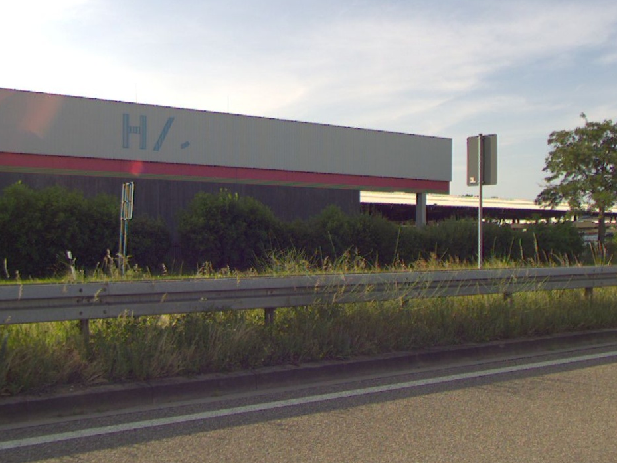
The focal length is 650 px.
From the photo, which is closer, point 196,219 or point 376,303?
point 376,303

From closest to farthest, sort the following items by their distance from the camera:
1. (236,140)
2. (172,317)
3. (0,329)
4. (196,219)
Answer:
(0,329) → (172,317) → (196,219) → (236,140)

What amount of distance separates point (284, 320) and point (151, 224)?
24394mm

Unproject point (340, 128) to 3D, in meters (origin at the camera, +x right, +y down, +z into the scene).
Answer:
(2.25, -7.32, 48.82)

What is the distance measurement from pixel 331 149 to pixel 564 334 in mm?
40294

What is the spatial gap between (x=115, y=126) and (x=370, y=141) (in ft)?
66.6

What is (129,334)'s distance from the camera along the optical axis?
5.78 m

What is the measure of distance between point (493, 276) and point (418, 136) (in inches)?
1812

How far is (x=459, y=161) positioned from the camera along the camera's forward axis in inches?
501

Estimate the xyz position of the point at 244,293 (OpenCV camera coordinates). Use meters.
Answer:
(-0.68, 0.61, 6.71)

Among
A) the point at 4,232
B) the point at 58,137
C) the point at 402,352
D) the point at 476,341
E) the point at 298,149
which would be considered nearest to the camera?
the point at 402,352

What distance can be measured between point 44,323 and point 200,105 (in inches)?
1463

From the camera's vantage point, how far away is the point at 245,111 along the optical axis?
144 feet

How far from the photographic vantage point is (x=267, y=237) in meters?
33.1

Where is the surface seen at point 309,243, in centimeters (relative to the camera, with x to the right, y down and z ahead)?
(-2, 61, 3494)

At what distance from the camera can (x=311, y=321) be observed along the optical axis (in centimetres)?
667

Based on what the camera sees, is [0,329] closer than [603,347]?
Yes

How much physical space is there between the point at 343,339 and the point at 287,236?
27285mm

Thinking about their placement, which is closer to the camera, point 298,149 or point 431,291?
point 431,291

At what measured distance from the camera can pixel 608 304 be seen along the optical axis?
9.77 metres

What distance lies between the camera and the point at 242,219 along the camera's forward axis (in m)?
32.5

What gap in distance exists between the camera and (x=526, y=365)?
710cm

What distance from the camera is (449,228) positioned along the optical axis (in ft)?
137
